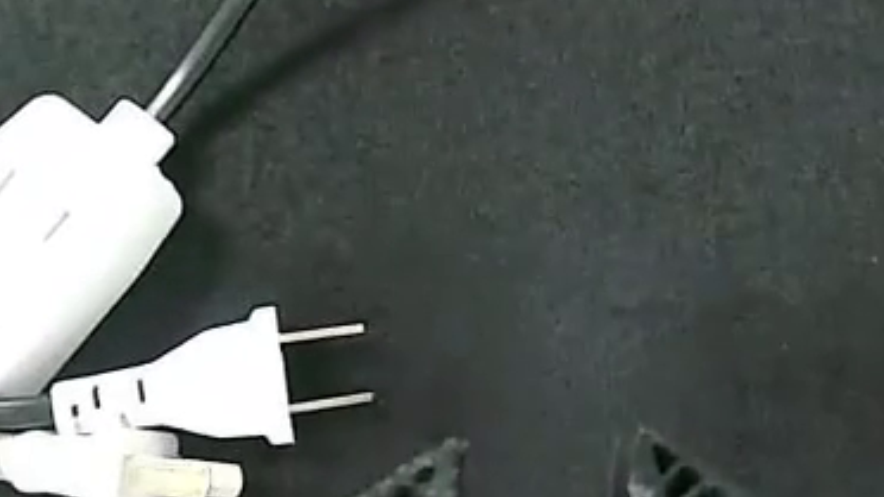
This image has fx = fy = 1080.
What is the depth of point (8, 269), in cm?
18.0
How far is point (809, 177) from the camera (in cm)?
20.6
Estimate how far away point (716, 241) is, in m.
0.204
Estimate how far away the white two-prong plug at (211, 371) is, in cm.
18.2
